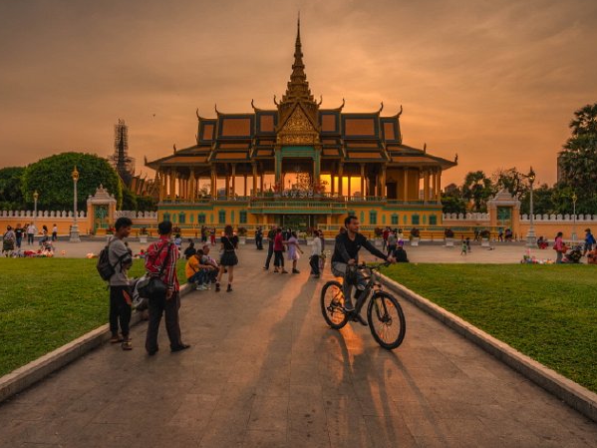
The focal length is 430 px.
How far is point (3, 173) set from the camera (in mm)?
64119

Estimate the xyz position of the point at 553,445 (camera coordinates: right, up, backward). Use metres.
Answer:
(2.06, -1.79, -3.65)

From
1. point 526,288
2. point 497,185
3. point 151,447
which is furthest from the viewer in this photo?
point 497,185

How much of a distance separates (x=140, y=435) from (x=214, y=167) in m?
47.4

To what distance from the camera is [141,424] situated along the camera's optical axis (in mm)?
3674

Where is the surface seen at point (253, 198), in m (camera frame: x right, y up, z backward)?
(-4.62, 2.66, -43.95)

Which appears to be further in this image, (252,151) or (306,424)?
(252,151)

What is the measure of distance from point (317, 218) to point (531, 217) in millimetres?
18729

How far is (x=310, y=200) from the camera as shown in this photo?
43253 mm

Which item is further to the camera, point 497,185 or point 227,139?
point 497,185

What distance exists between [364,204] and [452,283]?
33701 mm

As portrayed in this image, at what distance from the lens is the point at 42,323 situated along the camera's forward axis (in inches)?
257

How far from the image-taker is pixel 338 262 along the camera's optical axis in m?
6.91

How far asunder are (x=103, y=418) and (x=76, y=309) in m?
4.44

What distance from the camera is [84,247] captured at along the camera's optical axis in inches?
1047

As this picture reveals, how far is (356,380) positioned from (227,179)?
49.3 metres

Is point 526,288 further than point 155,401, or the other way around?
point 526,288

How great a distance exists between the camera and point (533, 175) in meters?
30.8

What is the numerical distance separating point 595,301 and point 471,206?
231 ft

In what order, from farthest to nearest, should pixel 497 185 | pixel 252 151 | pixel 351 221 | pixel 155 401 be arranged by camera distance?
pixel 497 185 → pixel 252 151 → pixel 351 221 → pixel 155 401

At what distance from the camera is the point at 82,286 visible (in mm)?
10102

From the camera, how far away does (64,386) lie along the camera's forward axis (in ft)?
14.8

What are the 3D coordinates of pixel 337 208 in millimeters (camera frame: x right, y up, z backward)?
(3788, 1597, -43269)
